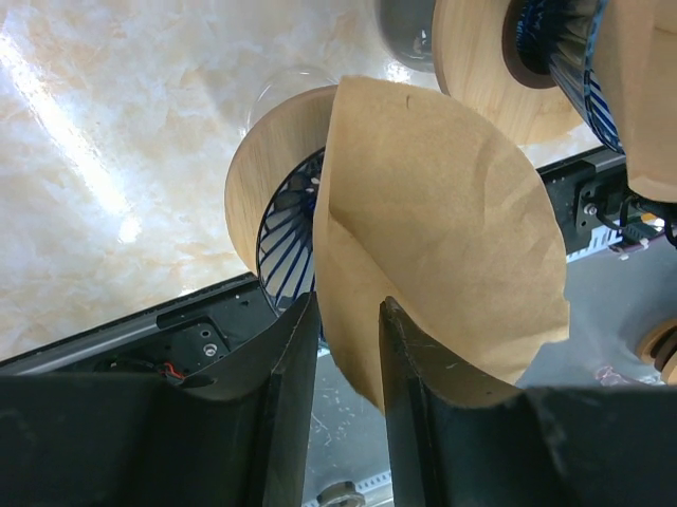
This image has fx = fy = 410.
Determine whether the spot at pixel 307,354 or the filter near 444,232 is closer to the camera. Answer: The spot at pixel 307,354
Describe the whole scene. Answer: A dark two-fingered gripper is at a brown paper filter that sits over a blue ribbed dripper with a pale wooden collar. A similar dripper and paper are partly visible at the upper right. A glossy marbled surface fills the upper left, with black rails and a grey surface below it.
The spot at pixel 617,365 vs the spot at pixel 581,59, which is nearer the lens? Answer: The spot at pixel 581,59
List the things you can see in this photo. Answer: There are brown paper filters, blue ribbed cone-shaped drippers with round wooden collars, clear glass or plastic pieces, black rails, a shiny marbled surface and dark gripper fingers.
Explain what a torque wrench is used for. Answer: A torque wrench is used to tighten a nut or bolt to a chosen amount of turning force.
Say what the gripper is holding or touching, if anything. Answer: The gripper's fingers are at the lower edge of the brown paper filter, with part of it between them, though it's not clear whether they have closed on it.
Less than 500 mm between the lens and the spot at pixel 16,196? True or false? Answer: True
